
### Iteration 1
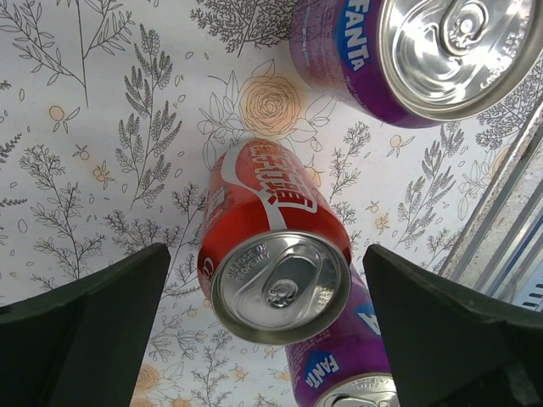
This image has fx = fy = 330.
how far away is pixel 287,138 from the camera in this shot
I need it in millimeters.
roughly 218 millimetres
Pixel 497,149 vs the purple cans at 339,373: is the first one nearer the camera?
no

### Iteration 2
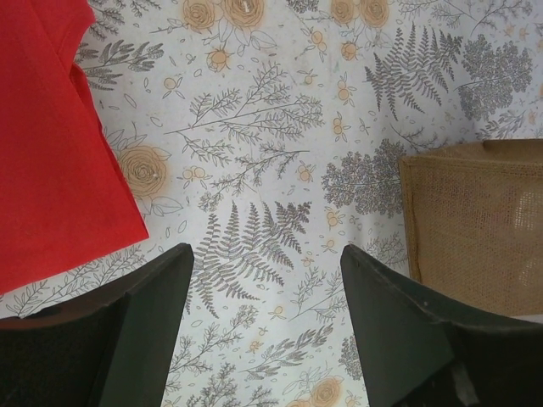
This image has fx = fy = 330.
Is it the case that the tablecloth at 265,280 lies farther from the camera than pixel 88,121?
yes
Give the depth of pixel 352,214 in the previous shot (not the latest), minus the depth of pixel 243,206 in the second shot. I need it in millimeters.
-61 millimetres

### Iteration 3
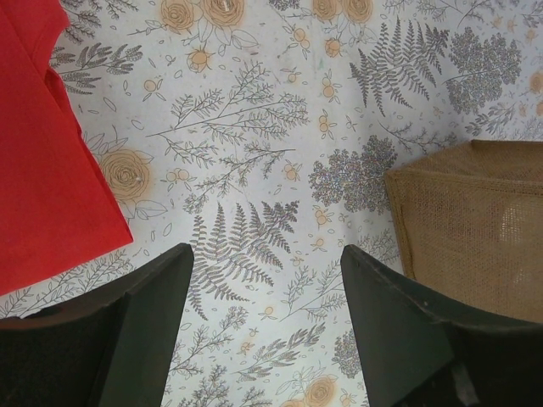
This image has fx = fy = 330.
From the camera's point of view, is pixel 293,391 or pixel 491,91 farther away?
pixel 491,91
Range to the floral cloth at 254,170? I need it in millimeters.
roughly 314 millimetres
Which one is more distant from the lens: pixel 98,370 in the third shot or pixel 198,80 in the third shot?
pixel 198,80 in the third shot
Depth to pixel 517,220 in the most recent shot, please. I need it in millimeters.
roughly 263 millimetres
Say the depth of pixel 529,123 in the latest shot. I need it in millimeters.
roughly 481 millimetres
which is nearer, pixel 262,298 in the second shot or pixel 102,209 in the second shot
pixel 102,209 in the second shot
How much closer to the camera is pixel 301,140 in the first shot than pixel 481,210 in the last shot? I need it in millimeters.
68 millimetres
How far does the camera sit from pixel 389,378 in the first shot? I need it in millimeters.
roughly 157 millimetres
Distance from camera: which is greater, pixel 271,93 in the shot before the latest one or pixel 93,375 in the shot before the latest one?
pixel 271,93 in the shot before the latest one
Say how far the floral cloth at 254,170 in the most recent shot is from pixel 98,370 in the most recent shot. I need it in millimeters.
roughly 254 millimetres
